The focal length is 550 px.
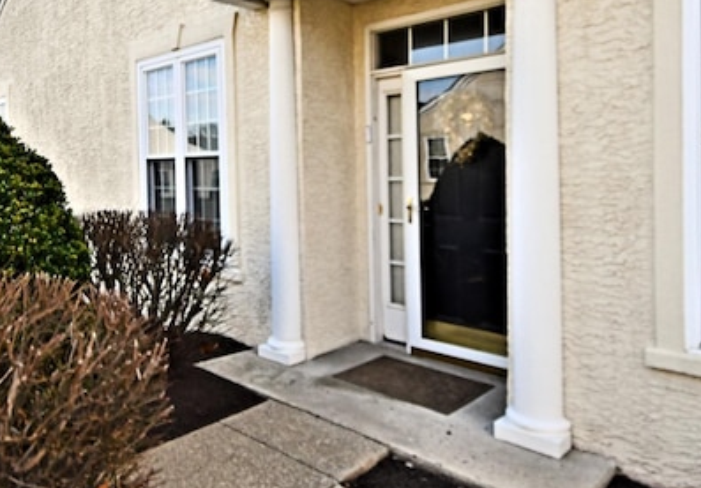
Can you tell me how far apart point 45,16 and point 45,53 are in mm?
606

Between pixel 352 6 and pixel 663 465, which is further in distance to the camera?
pixel 352 6

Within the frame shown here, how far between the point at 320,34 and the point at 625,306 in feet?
11.4

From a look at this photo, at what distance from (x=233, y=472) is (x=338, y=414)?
983 millimetres

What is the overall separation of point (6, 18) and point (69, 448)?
11112 millimetres

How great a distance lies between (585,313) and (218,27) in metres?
4.66

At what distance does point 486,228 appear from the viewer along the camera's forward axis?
4908mm

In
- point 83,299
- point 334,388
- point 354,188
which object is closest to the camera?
point 83,299

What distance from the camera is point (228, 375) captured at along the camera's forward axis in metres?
5.08

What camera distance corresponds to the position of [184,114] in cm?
655

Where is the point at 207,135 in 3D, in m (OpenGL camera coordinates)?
(-1.68, 1.28, -6.33)

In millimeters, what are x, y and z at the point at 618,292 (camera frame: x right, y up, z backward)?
(1650, -287, -3527)

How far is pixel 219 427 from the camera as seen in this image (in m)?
4.08

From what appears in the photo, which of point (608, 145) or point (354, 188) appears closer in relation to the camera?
point (608, 145)

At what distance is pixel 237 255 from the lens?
6060mm

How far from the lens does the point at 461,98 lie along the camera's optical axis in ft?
16.1

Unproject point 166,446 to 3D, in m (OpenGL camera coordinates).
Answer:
(-1.24, -1.35, -3.80)

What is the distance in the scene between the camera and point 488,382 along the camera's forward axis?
4.81m

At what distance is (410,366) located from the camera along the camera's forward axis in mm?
5176

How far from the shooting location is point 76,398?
1680mm

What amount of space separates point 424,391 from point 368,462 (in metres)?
1.13

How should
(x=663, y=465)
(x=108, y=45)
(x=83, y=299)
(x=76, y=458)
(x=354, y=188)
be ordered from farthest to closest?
(x=108, y=45) > (x=354, y=188) > (x=663, y=465) > (x=83, y=299) > (x=76, y=458)

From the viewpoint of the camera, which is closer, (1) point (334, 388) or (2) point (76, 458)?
(2) point (76, 458)
